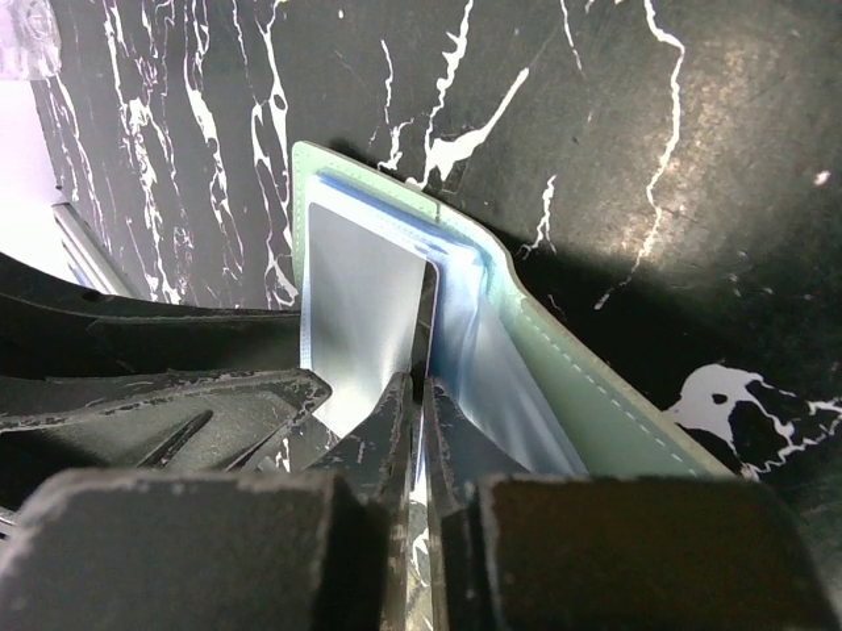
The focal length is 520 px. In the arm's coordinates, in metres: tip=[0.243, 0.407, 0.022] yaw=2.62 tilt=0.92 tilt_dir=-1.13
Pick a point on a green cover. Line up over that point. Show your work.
Green cover: at (621, 434)
Spot straight below the gripper: (442, 377)
Error right in the picture ~ 0.058 m
Error up in the picture ~ 0.010 m, ignoring height (the point only appears below the landing spot because of the viewpoint)
Picture right, in the arm's axes = (cos(yaw), sin(yaw)) = (cos(2.62), sin(2.62)) = (-0.867, 0.498)
Picture up, in the arm's axes = (-sin(yaw), cos(yaw)) = (-0.498, -0.867)
Move = error right * picture right + error up * picture up = 0.058 * (-0.867, 0.498) + 0.010 * (-0.498, -0.867) = (-0.055, 0.020) m
New position = tip + move = (0.243, 0.407) + (-0.055, 0.020) = (0.188, 0.427) m
Length of the move = sqrt((-0.055)**2 + 0.020**2) = 0.059 m
Lined up before the move (within 0.02 m)? 0.059 >= 0.02, so no
